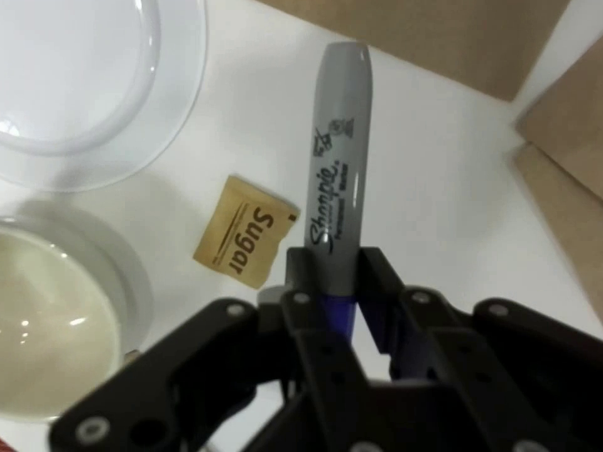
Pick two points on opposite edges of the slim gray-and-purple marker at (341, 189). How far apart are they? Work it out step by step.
Actual size ≈ 1.9 cm
Edge pixels: (308, 186), (363, 191)
Size in the image = √((363 - 308)² + (191 - 186)²) = 55 px
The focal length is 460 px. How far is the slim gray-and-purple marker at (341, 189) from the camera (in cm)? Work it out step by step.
Distance = focal length × actual size / size in the image = 460 × 1.9 / 55 = 15.9 cm
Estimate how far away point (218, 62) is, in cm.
24.9
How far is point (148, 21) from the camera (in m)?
0.24
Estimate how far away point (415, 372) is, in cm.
11.2
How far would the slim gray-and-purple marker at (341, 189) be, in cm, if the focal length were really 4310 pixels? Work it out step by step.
Distance = focal length × actual size / size in the image = 4310 × 1.9 / 55 = 148.9 cm
